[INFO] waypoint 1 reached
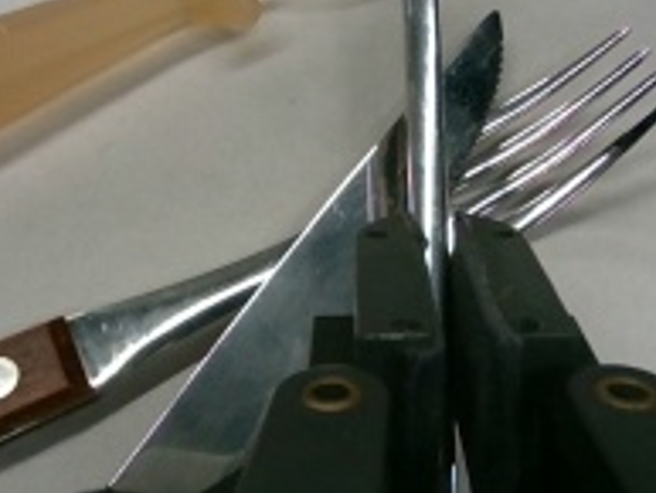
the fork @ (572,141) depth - 13.9 centimetres
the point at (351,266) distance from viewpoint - 10.0 centimetres
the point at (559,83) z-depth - 14.5 centimetres
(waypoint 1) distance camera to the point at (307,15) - 15.0 centimetres
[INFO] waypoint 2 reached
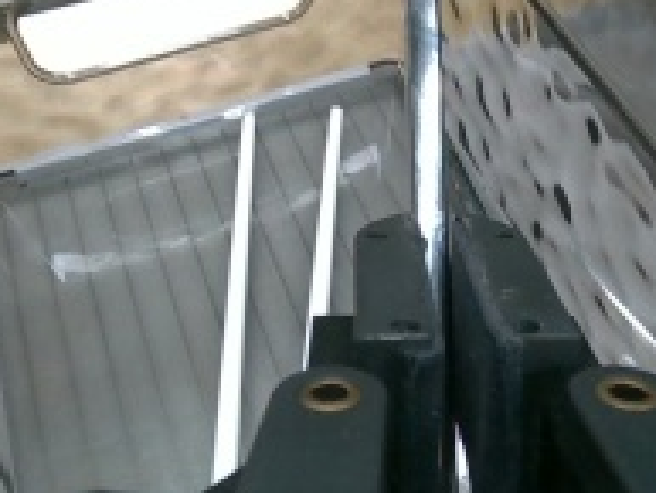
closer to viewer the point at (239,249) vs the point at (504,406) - the point at (504,406)
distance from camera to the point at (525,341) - 7.4 centimetres
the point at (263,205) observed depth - 22.8 centimetres
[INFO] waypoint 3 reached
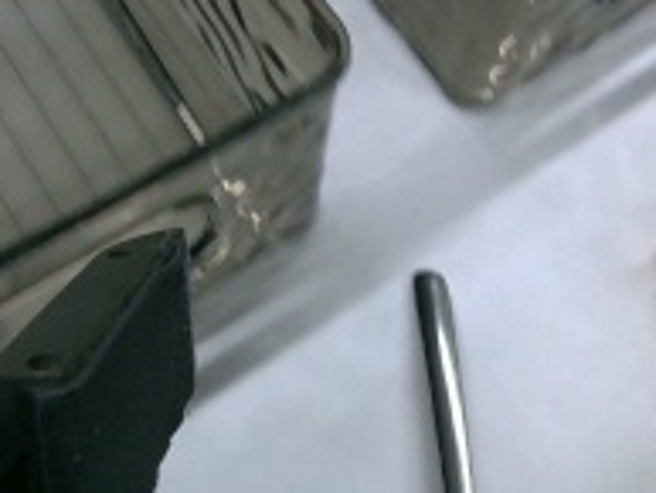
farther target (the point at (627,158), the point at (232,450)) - the point at (627,158)
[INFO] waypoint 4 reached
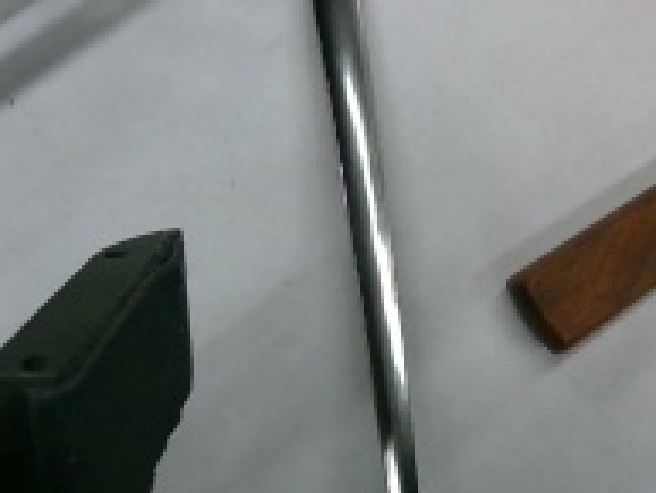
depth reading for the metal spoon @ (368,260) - 13.8 centimetres
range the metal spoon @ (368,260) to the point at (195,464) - 4.8 centimetres
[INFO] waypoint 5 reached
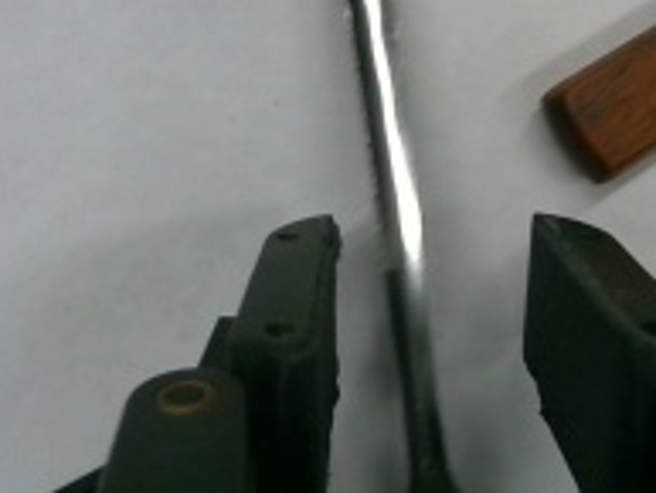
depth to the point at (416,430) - 11.2 centimetres
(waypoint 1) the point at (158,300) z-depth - 11.5 centimetres
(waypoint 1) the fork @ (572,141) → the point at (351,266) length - 6.3 centimetres
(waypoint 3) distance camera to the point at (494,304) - 19.7 centimetres
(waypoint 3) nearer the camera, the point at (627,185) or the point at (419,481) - the point at (419,481)
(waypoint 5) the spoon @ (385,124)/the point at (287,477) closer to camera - the point at (287,477)
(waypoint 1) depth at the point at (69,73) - 13.6 centimetres
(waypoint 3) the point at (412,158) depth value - 21.1 centimetres
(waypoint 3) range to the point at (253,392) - 18.7 centimetres
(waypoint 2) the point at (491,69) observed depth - 19.7 centimetres
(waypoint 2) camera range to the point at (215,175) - 23.5 centimetres
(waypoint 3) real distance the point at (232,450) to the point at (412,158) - 9.3 centimetres
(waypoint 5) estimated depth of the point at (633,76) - 10.5 centimetres
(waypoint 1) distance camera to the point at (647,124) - 14.2 centimetres
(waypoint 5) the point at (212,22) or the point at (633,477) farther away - the point at (212,22)
